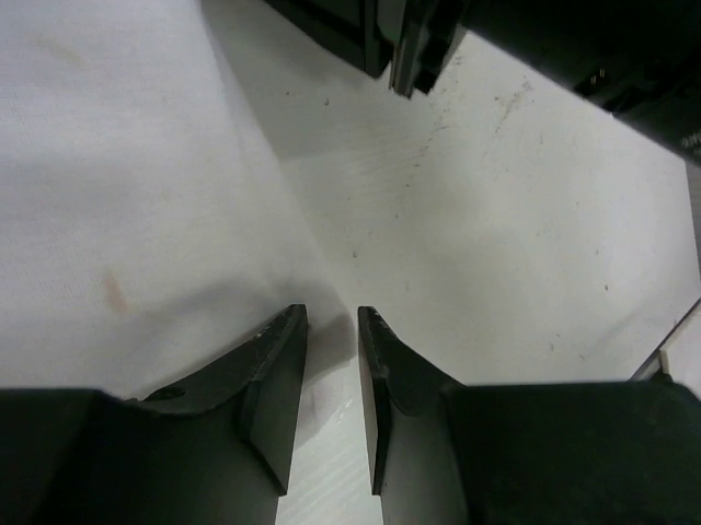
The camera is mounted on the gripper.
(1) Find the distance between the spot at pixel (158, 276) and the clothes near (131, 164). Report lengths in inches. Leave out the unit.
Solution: 1.4
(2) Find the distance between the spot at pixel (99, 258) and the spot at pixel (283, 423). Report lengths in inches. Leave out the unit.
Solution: 2.9
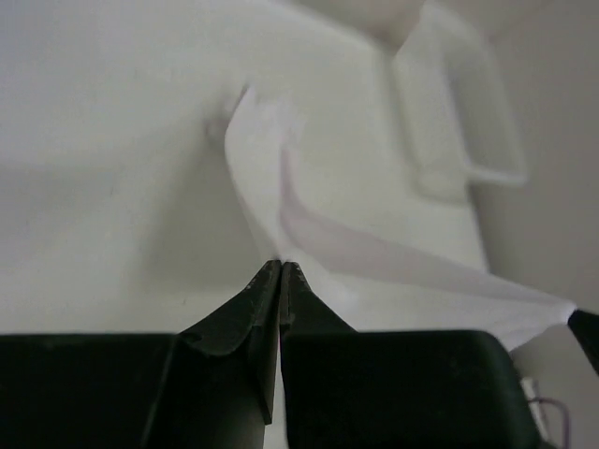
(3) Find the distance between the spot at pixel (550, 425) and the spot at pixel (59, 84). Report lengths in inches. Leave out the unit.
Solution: 38.5
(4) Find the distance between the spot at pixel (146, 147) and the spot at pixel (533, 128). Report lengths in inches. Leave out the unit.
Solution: 29.1
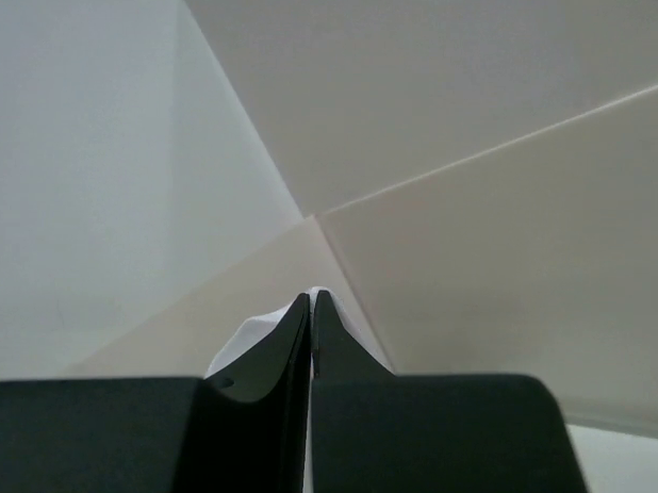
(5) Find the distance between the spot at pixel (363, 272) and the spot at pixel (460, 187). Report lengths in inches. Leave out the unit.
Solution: 14.8
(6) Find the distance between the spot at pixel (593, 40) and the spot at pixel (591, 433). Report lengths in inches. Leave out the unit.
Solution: 25.9
